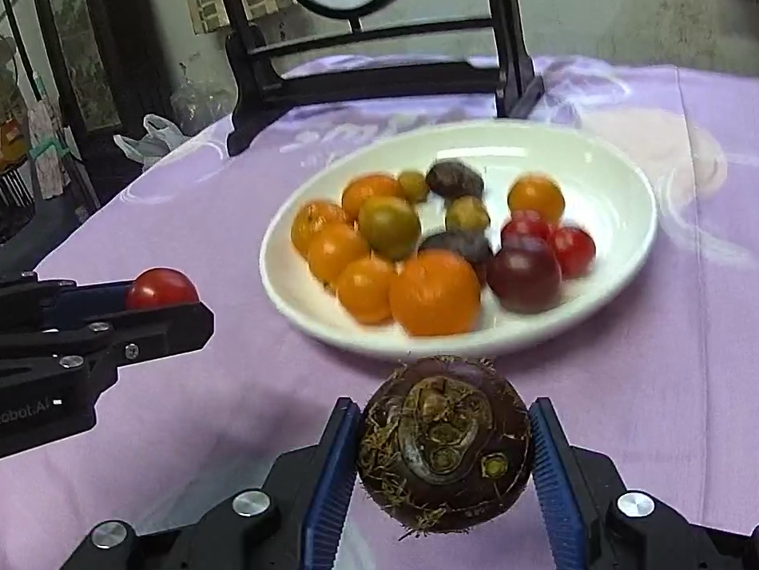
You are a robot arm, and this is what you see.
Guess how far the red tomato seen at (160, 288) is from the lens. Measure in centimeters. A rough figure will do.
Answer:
The depth is 16 cm.
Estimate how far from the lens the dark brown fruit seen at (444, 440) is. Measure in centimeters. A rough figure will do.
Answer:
The depth is 10 cm.
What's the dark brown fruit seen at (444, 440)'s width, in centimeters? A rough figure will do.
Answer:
That'd be about 4 cm.
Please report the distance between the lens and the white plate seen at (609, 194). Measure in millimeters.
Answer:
The white plate seen at (609, 194) sits about 319 mm away.
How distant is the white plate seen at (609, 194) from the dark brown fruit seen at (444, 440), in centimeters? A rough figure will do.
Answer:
The distance is about 26 cm.
